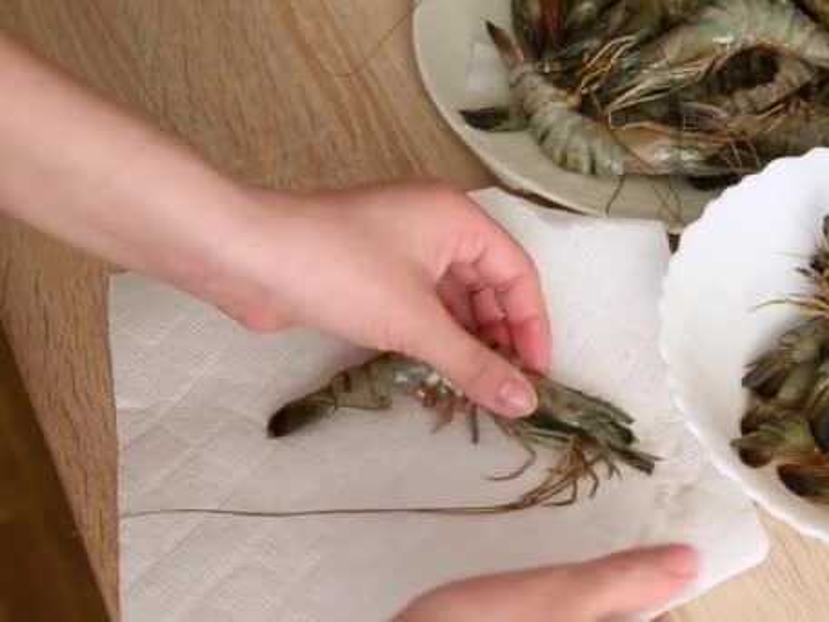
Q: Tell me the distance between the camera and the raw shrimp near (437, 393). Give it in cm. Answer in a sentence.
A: The distance from the camera to the raw shrimp near (437, 393) is 65.2 cm.
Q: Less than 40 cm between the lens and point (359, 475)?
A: no
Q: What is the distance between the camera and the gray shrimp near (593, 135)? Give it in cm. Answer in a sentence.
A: The camera sees the gray shrimp near (593, 135) at a depth of 74.7 cm.
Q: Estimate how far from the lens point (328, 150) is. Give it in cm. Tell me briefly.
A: Point (328, 150) appears at a camera distance of 74.3 cm.
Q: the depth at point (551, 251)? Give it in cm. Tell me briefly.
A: Point (551, 251) is at a depth of 68.6 cm.
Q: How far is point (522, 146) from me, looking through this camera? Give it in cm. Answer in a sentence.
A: The estimated depth of point (522, 146) from the camera is 74.8 cm.
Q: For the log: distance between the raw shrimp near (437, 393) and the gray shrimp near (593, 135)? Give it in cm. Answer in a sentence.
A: Measured point to point, the raw shrimp near (437, 393) and the gray shrimp near (593, 135) are 15.9 cm apart.
